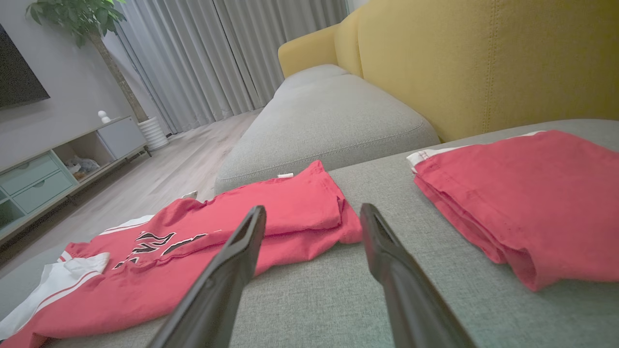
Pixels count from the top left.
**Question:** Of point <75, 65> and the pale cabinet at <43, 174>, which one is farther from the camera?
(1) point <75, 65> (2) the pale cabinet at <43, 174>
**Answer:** (1)

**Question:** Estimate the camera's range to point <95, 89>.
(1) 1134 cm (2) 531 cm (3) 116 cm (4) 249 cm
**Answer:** (4)

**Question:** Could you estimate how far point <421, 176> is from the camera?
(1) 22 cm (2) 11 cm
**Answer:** (1)

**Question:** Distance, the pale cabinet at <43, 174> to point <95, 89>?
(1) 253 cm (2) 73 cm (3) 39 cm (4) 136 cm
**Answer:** (4)

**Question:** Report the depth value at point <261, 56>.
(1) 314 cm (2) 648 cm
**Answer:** (1)

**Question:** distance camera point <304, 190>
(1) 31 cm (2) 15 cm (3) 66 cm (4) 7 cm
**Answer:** (1)

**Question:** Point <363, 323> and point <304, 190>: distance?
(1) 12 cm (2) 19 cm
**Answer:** (2)

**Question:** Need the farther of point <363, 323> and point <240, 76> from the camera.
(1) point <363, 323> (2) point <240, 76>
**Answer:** (2)

